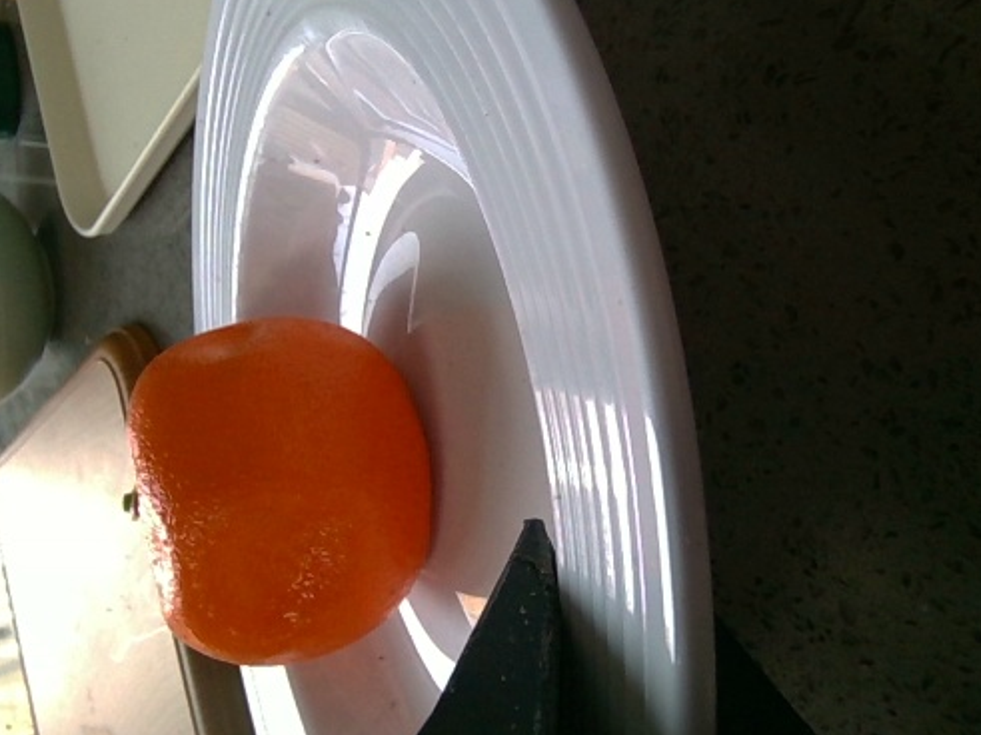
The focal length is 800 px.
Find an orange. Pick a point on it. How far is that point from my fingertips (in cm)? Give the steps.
Where the fingertips would meet: pixel (590, 543), depth ~ 10.0 cm
Orange: pixel (276, 436), depth ~ 14.3 cm
Forward = object depth - fingertip depth = 14.3 - 10.0 = 4.3 cm
Right of the fingertips ~ -5.3 cm
Down from the fingertips ~ -1.0 cm
Total distance = sqrt(forward**2 + right**2 + down**2) = sqrt(4.3**2 + (-5.3)**2 + (-1.0)**2) = 6.9 cm
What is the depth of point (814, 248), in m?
0.121
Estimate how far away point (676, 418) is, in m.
0.061
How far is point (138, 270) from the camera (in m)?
0.331
